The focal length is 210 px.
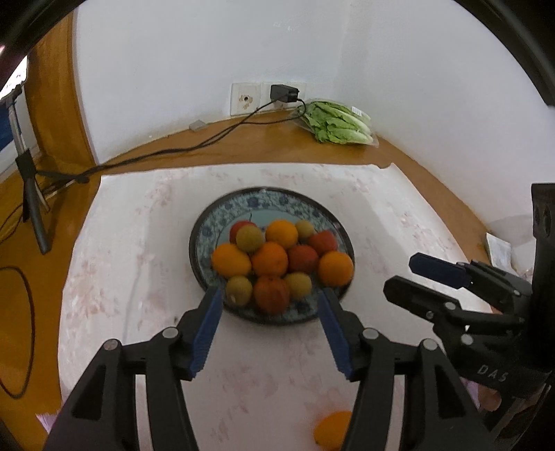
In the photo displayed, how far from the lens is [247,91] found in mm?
436

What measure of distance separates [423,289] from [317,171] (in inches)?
11.49

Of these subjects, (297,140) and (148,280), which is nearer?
(148,280)

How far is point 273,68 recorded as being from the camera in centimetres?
42.5

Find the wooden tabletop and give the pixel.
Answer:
(243, 146)

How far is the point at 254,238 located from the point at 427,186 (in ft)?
1.68

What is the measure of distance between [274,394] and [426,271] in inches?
6.47

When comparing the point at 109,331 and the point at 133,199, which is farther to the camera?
the point at 133,199

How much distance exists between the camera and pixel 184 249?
0.717 ft

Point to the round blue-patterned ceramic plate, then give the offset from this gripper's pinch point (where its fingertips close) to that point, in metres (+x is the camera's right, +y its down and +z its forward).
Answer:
[267,203], offset (-0.001, -0.078, 0.138)

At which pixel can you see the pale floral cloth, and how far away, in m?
[264,375], 0.153 m

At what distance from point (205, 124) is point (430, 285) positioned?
0.53 meters

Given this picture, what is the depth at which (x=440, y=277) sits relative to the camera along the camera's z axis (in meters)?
0.13

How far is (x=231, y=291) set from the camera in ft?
0.55

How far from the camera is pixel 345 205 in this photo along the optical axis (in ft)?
1.00

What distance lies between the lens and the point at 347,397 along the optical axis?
143mm

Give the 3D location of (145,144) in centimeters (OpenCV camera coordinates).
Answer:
(-25.7, -19.4, 35.9)

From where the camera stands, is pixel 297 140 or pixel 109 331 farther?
pixel 297 140

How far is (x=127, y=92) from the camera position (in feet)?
0.84

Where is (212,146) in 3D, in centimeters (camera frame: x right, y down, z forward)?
(-10.6, -17.2, 37.1)
